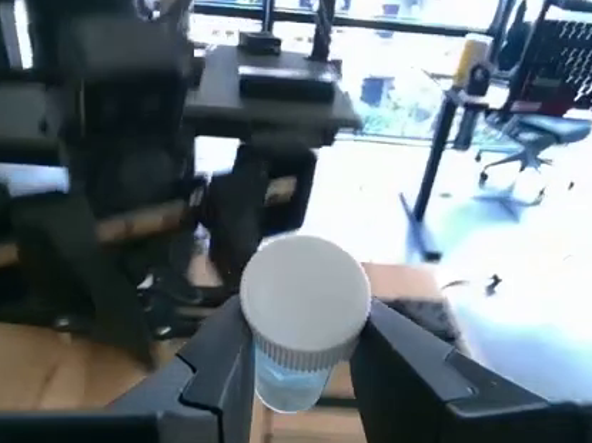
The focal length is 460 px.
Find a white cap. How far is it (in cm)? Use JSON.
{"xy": [304, 319], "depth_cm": 8.8}
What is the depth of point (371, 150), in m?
3.459
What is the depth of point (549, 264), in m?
2.307
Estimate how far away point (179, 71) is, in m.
0.220
